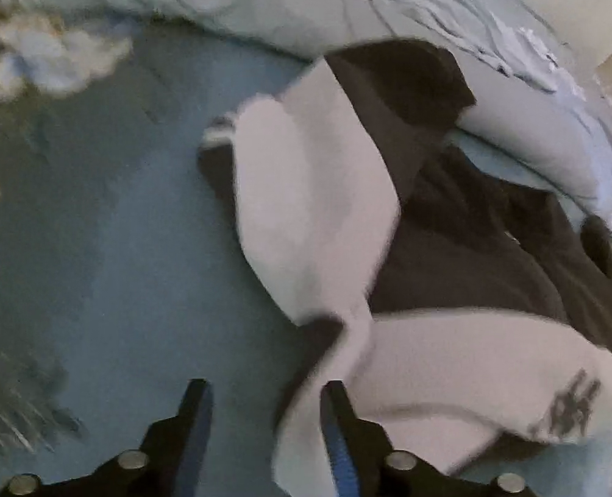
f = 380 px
Comparing pixel x=5, y=118 and pixel x=32, y=256, the smaller distance from the camera belongs to pixel x=32, y=256.
From the look of it, pixel x=512, y=209 is 30.4 centimeters from the camera.
The image puts pixel x=314, y=184 at a depth of 22.6 centimeters.
From the look of it, pixel x=583, y=270 is 25.3 centimeters from the camera.
The image puts pixel x=36, y=15 at a depth of 28.2 centimeters.
